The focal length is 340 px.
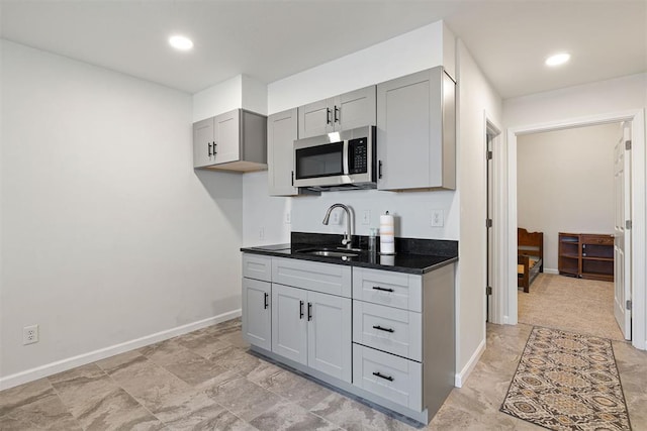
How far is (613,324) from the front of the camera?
3.42m

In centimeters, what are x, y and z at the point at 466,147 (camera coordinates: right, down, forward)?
(101, -48, 239)

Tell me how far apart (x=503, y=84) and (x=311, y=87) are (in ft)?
5.80

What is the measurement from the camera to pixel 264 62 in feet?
8.96

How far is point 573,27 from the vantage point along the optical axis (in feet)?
7.16

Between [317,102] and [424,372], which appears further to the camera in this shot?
[317,102]

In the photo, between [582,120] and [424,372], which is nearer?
[424,372]

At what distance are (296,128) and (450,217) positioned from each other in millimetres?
1425

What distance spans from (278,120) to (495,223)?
7.81 feet

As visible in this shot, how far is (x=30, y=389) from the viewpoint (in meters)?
2.29

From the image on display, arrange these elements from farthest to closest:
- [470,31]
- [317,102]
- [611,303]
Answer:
1. [611,303]
2. [317,102]
3. [470,31]

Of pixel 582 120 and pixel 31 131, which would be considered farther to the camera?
pixel 582 120

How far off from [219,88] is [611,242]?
6.23 m

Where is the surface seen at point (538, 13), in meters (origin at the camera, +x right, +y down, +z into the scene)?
(1.29, -1.21, 2.02)

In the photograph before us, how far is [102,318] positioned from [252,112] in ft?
7.06

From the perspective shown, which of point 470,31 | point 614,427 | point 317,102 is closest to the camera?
point 614,427

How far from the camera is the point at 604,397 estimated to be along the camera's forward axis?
2104 mm

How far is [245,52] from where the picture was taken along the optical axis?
8.45ft

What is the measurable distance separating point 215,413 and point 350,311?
985 millimetres

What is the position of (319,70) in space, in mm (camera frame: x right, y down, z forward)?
(-29, -1190, 2762)

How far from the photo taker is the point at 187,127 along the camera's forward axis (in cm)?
337

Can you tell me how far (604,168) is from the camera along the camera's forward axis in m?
5.71

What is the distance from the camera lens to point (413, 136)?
216 cm
